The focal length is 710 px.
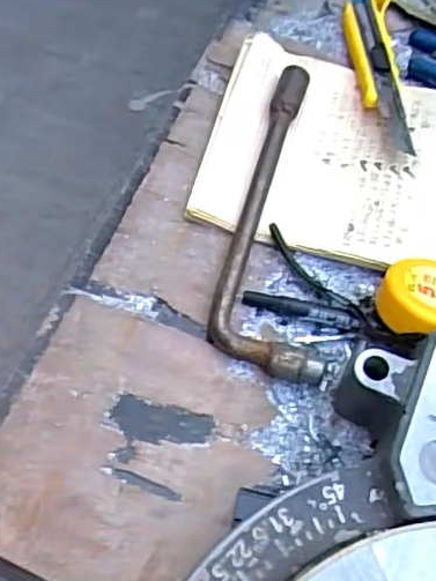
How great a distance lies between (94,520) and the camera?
442 millimetres

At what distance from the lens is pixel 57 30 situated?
1510 mm

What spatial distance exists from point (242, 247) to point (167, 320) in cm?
7.6

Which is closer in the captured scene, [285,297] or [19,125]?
[285,297]

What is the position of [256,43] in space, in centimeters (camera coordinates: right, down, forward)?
(3.1, -20.2, 58.9)

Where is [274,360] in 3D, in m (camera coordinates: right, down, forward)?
(0.038, 0.047, 0.475)

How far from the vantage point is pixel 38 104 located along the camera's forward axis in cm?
141.9

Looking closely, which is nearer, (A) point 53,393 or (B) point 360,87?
(A) point 53,393

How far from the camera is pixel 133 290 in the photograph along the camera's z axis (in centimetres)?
51.4

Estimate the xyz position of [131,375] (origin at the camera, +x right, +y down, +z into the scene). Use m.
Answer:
(-0.059, 0.058, 0.485)

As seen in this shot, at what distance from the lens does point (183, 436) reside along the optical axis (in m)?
0.469

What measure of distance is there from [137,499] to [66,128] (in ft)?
3.581

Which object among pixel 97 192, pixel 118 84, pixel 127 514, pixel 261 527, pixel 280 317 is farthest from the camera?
pixel 118 84

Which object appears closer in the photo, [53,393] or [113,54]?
[53,393]

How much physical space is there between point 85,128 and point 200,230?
95.5cm

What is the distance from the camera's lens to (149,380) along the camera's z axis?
48.4 centimetres

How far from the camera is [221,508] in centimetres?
44.7

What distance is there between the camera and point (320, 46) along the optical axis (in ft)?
2.023

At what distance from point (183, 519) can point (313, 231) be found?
227mm

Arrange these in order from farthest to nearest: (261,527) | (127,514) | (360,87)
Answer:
(360,87) → (127,514) → (261,527)

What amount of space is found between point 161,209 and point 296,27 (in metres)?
0.216

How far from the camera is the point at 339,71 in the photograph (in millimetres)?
599

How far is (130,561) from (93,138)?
1091 mm
